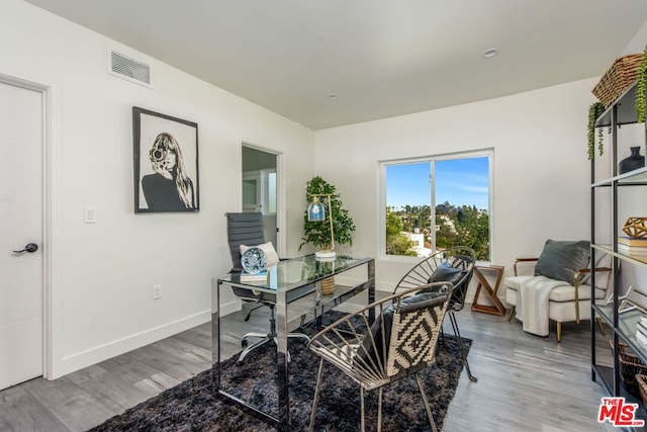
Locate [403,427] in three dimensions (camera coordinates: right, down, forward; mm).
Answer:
(429, 1129, 1612)

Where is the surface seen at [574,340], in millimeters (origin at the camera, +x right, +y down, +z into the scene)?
(2247, 1112, 2699)

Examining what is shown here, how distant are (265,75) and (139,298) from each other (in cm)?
244

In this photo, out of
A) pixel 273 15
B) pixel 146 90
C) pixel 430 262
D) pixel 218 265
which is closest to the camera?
pixel 273 15

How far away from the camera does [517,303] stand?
3.05m

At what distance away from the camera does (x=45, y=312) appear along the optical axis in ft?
7.14

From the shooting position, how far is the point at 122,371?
2.23 m

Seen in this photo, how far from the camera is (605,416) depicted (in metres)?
1.69

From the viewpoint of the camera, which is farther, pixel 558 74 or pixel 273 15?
pixel 558 74

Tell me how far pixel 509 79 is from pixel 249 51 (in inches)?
105

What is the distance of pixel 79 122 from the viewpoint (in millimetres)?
2293

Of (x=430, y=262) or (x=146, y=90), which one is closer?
(x=146, y=90)

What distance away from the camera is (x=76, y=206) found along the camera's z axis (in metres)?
2.28

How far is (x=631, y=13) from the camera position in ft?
7.04

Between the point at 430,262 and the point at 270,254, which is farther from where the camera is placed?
the point at 430,262

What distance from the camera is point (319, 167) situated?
5.06 metres

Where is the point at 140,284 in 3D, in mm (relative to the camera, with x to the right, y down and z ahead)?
(-1624, 608, 2670)

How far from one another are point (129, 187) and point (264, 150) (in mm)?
1892

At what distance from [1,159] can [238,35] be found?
6.09 feet

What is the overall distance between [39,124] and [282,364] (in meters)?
2.40

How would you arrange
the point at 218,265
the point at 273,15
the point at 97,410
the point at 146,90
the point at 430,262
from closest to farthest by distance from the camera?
1. the point at 97,410
2. the point at 273,15
3. the point at 146,90
4. the point at 218,265
5. the point at 430,262

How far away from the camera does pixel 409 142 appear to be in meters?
4.27

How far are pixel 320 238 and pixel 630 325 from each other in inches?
130
